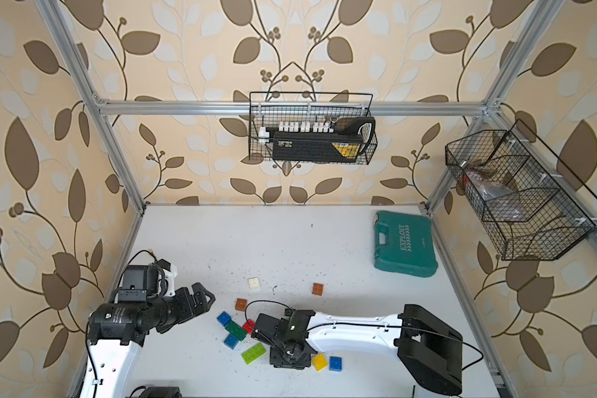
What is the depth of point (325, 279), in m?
1.024
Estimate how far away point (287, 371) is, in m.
0.838
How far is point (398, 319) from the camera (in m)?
0.495
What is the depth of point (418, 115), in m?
0.968
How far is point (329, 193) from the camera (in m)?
1.222
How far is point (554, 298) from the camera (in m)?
0.739
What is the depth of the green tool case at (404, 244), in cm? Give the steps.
Endpoints: (374, 244), (435, 244)
Real size ~ 20.8 cm
Size in pixels = 435 - 374 = 61 px
Focal length ~ 310 px
Distance from the camera = focal length * real size / size in pixels = 310 * 20.8 / 61 = 105.7 cm
